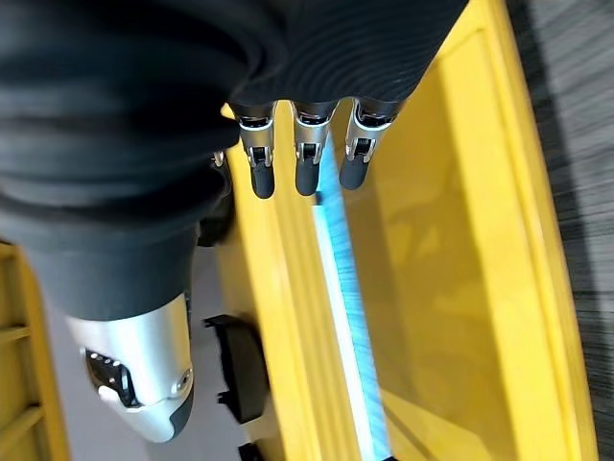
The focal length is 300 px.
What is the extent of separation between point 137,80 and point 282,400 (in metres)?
0.266

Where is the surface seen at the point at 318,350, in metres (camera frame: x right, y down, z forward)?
(0.019, 0.075, 0.217)

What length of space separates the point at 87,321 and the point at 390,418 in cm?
70.1

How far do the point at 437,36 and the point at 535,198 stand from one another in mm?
353

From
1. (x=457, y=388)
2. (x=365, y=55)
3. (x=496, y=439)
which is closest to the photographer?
(x=365, y=55)

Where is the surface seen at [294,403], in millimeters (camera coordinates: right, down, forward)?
(1, 121, 233)

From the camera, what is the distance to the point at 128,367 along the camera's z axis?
0.233 ft

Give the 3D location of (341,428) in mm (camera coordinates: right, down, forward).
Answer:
(35, 133, 221)

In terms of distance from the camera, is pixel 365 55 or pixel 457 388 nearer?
pixel 365 55

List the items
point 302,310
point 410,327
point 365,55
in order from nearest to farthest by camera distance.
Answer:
point 365,55 < point 302,310 < point 410,327

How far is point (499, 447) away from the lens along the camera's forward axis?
397 millimetres

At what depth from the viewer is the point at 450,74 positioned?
15.14 inches

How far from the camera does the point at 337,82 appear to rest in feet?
0.256

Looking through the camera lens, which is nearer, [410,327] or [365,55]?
[365,55]

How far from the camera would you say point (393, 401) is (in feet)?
1.987

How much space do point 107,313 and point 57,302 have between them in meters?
0.011

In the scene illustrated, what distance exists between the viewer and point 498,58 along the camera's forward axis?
1.113 feet

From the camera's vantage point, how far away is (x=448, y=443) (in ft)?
1.576

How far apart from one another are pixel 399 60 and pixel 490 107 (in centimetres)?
35.9

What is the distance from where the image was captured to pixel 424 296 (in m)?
0.481

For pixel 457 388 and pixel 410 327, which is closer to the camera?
pixel 457 388

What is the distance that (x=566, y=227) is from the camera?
0.422m

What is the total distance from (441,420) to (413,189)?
1.213 feet
